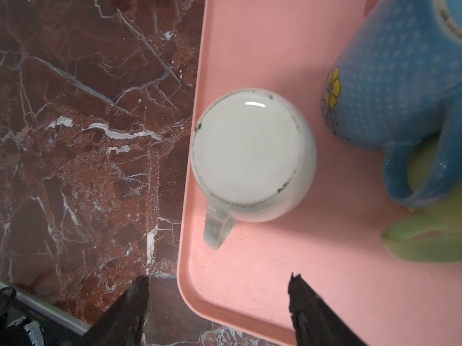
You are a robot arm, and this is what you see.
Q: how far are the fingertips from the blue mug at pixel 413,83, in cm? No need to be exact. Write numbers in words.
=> Thirteen centimetres
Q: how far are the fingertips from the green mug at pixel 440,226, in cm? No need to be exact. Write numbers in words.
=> Thirteen centimetres
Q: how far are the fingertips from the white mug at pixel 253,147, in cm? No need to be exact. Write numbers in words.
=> Six centimetres
